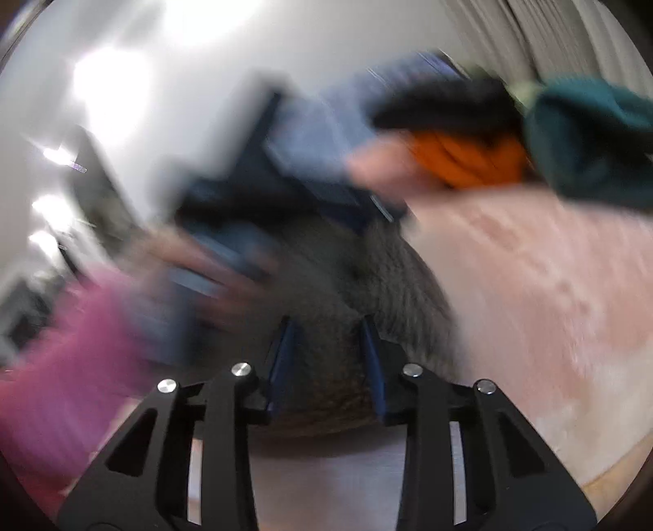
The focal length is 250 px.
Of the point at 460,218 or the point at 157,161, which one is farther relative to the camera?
the point at 157,161

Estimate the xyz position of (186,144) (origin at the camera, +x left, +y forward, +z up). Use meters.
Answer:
(0.929, 1.336, 0.762)

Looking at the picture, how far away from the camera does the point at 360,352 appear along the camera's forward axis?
0.11m

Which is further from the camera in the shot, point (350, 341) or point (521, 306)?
point (521, 306)

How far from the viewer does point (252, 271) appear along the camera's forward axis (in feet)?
0.43

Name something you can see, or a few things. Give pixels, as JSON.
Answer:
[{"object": "pink sleeve", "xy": [61, 368]}]

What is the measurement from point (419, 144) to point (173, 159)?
1.69 meters

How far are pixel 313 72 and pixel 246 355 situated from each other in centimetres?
138.6

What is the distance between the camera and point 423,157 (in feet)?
1.14

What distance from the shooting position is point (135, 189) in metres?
1.55

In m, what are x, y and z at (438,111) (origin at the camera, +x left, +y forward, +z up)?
(-0.156, 0.283, 0.210)

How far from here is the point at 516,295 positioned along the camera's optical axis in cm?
15.0

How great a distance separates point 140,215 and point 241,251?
7.249 feet

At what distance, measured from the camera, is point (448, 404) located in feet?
0.20

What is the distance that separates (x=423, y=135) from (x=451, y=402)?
14.74 inches

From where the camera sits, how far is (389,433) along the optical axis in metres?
0.13

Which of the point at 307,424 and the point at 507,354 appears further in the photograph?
the point at 507,354

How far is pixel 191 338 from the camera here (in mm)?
117
